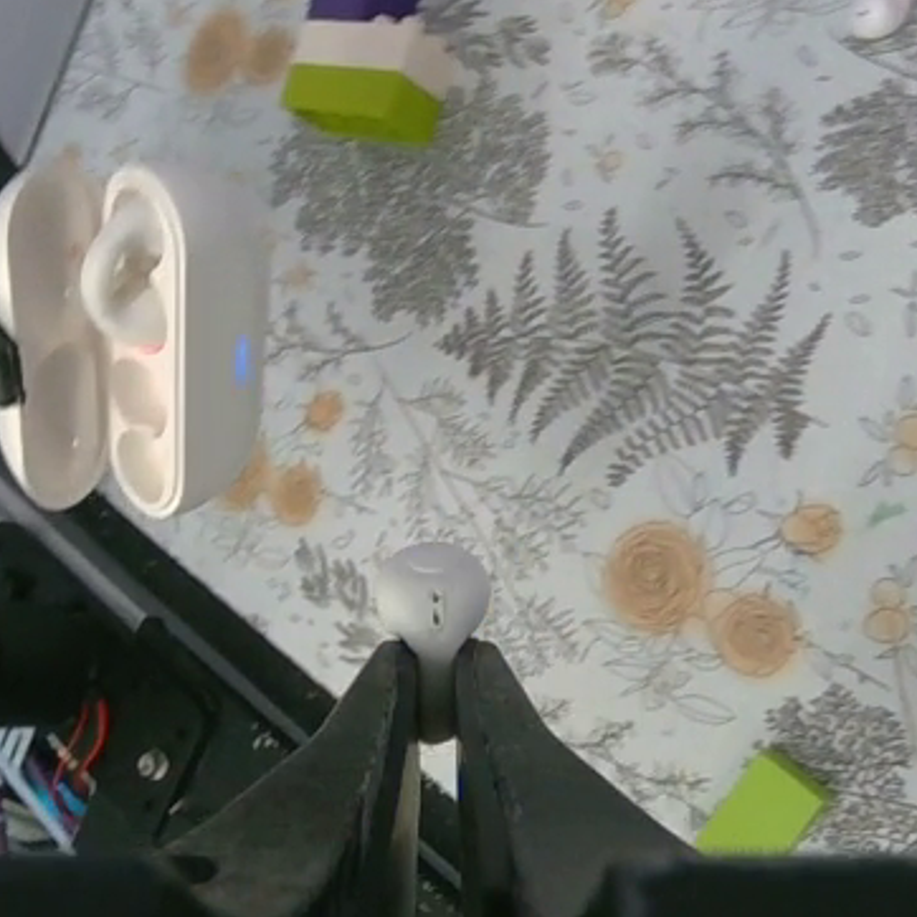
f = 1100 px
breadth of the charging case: 0.04 m.
